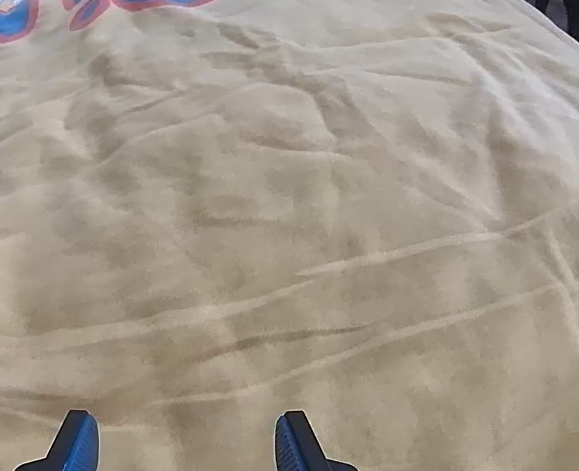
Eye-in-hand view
Measure point <366, 373> to point <443, 170>, straight line. Report lengths in millimetres. Number only.
=> 102
In this picture, how far from the camera is point <137, 286>? Report lengths in millimetres. Number only.
=> 173
Is point <534, 246> further away from the camera than point <366, 373>?
=> Yes.
Work out how far point <126, 272> is from point <431, 222>. Report lengths in millimetres. Number only.
=> 125
How far is point <126, 272> from me, looking through this camera? Report lengths in millimetres. Number only.
=> 176
What's the distance to point <431, 222> from the camera position? Report lengths in millimetres. Number only.
=> 190
